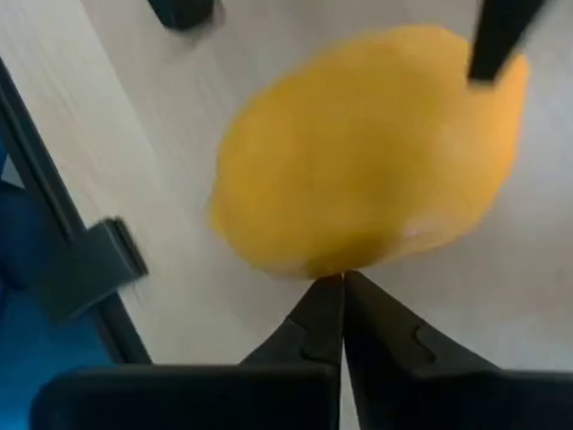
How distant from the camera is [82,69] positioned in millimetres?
146

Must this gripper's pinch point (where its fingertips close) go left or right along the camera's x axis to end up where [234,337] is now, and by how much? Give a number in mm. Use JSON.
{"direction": "left", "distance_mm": 36}

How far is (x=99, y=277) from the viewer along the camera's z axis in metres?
0.15

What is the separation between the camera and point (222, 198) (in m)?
0.11

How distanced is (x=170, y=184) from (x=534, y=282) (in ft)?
0.40

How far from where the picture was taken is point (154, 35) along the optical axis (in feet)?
0.44

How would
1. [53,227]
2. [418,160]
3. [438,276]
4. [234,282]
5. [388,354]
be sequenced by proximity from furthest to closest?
[53,227] → [234,282] → [438,276] → [418,160] → [388,354]

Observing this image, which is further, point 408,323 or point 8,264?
point 8,264

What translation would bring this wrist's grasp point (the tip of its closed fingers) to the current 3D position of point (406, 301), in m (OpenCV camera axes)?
(0.020, 0.008, 0.009)

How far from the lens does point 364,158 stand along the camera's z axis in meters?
0.09

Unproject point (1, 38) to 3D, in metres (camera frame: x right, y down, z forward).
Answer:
(-0.111, -0.069, 0.158)

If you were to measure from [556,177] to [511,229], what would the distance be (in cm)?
1.8

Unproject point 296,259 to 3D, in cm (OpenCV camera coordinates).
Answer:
(0.3, 1.2, 10.4)

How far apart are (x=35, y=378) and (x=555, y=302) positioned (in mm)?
617

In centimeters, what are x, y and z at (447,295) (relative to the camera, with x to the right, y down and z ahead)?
(4.8, 2.4, 11.2)

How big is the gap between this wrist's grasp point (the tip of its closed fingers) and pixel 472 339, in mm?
42

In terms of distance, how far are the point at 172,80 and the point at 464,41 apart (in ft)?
0.30

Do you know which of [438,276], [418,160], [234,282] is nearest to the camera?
[418,160]

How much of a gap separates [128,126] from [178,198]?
3.3 centimetres

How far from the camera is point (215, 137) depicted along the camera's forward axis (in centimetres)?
13.2

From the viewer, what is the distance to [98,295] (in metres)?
0.15

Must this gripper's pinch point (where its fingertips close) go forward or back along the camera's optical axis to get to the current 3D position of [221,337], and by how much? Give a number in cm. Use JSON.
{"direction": "forward", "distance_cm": 3.4}

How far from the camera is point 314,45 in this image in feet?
0.38

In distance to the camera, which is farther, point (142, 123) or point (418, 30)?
point (142, 123)

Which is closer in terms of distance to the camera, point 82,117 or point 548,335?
point 548,335

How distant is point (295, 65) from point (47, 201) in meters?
0.12

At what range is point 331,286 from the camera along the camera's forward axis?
0.299 feet
